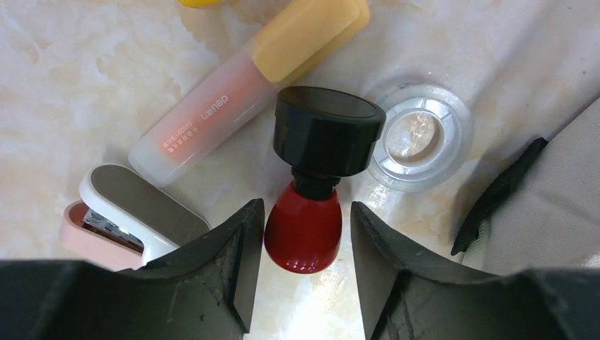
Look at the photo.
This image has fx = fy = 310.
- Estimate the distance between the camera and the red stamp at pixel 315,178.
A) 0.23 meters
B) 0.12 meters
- B) 0.12 meters
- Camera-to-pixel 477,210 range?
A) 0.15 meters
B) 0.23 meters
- A) 0.15 meters
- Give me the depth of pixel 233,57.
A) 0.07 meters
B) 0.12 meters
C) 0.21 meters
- B) 0.12 meters
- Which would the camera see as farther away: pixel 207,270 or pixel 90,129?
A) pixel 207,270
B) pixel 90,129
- B) pixel 90,129
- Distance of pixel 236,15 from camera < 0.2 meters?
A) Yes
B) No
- A) Yes
